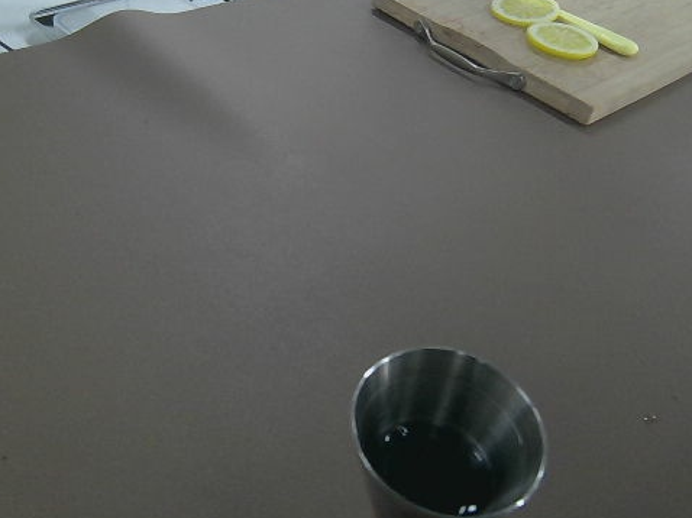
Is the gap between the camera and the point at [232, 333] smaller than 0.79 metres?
yes
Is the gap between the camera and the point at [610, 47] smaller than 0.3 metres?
no
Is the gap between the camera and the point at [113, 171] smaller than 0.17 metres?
no
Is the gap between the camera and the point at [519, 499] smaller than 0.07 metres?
no
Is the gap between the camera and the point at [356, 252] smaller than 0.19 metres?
no
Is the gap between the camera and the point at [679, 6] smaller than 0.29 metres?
no
